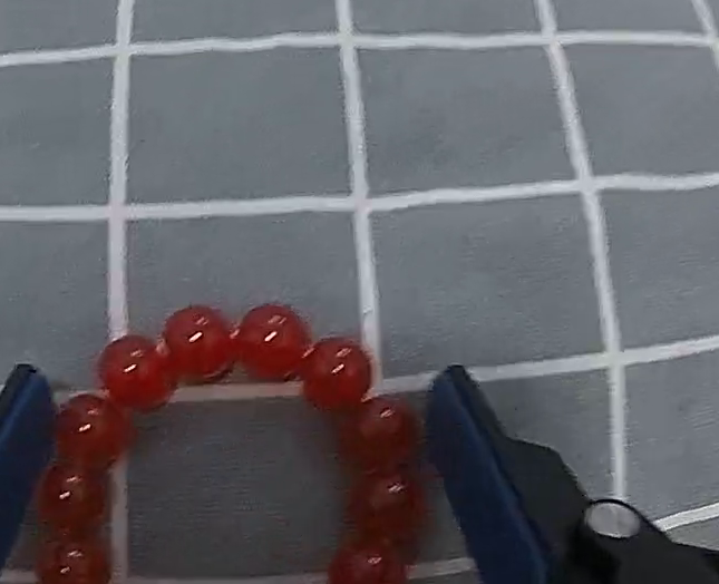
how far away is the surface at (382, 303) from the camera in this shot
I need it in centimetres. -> 13.3 cm.
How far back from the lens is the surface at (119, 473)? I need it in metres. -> 0.119 m.
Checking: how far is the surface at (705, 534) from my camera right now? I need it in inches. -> 5.0 in.
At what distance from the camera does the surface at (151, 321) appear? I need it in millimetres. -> 126 mm.
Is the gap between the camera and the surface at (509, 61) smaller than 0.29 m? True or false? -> True.
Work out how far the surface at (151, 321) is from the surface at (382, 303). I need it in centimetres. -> 4.5 cm.
